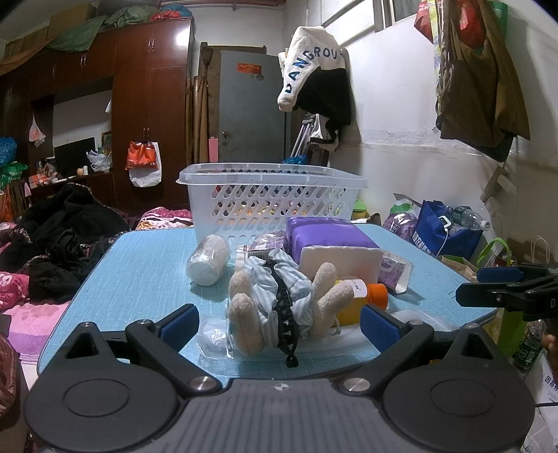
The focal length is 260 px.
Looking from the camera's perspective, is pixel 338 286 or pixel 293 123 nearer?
pixel 338 286

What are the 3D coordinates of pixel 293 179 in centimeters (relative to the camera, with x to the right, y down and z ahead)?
(1.8, -9.1, 33.9)

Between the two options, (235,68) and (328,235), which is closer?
(328,235)

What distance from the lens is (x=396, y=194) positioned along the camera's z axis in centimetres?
112.1

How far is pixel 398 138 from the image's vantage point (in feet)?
3.454

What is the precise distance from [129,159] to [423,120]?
232.7cm

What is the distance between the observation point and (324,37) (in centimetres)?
118.7

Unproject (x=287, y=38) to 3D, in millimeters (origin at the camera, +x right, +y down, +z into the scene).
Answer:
(83, -2357, 2235)

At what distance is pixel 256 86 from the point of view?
2403 mm

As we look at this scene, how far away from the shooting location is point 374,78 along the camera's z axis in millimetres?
1110

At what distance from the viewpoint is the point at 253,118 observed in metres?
2.549

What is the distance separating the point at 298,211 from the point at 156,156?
223.4cm

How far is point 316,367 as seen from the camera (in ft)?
0.668

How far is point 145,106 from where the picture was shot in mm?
1949

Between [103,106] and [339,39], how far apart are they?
2558mm

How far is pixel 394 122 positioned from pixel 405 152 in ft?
0.541

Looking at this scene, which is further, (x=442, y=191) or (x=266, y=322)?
(x=442, y=191)

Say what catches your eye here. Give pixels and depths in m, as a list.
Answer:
- white wrapped roll [208, 260]: 0.297 m
- blue counter [146, 265]: 0.347 m
- orange-capped bottle [366, 296]: 0.246 m
- white slotted basket [276, 195]: 0.352 m
- purple tissue pack [331, 241]: 0.281 m
